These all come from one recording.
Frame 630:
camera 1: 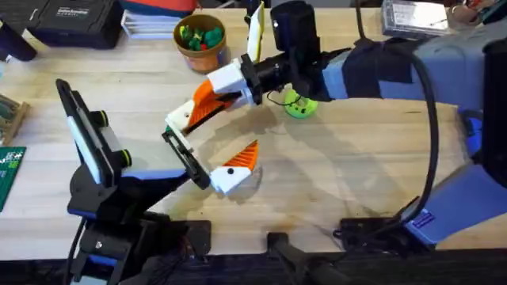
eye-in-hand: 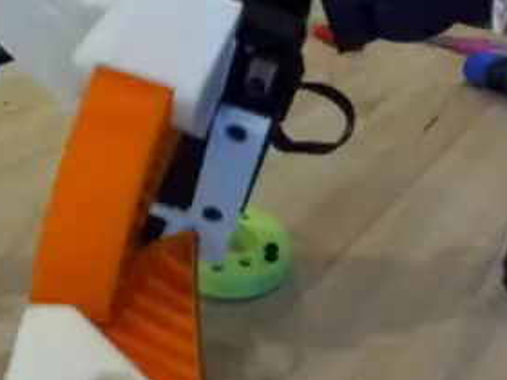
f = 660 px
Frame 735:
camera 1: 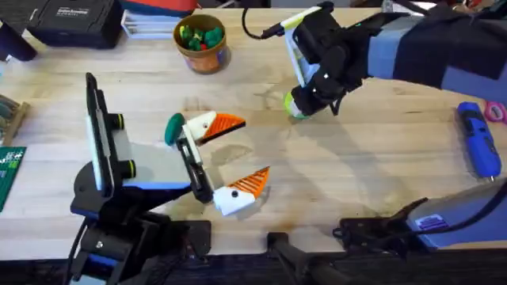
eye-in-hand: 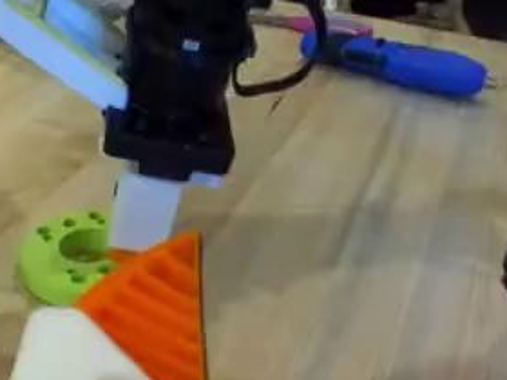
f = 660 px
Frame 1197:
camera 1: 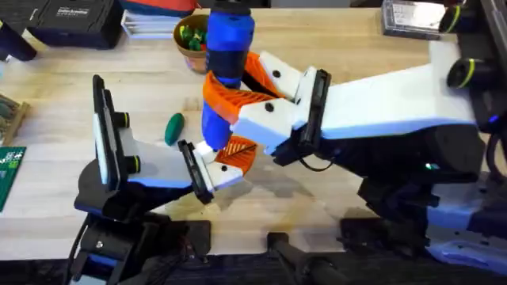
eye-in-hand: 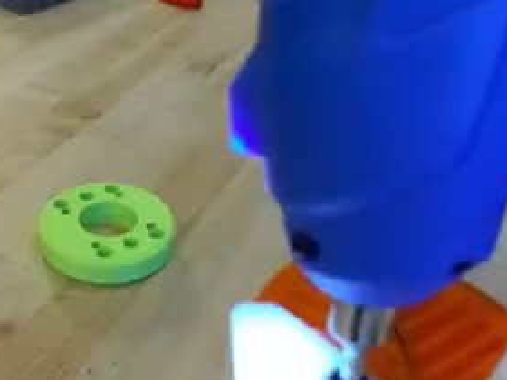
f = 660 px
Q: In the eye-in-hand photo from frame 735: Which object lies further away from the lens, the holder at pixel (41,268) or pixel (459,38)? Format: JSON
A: {"value": "pixel (459,38)"}
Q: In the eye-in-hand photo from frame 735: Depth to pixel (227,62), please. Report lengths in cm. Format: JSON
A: {"value_cm": 32.2}
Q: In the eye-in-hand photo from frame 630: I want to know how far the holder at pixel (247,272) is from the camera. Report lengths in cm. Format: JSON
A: {"value_cm": 43.1}
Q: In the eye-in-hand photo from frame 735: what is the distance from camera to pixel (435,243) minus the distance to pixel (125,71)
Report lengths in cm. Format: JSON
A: {"value_cm": 18.8}
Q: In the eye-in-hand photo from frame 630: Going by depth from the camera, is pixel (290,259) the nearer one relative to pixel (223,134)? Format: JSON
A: {"value": false}
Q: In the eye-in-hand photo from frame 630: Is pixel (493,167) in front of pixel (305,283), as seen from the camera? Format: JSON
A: {"value": false}
